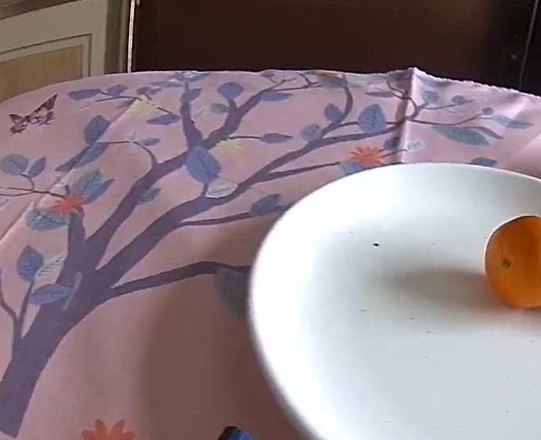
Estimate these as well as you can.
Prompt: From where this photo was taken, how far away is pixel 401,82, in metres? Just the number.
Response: 0.506

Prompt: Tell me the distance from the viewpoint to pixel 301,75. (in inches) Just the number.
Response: 20.3

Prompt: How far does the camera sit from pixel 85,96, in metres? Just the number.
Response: 0.492

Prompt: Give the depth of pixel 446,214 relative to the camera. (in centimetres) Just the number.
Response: 29.3

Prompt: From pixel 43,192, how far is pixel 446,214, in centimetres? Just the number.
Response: 29.4

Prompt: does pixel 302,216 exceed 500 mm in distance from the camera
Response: No.

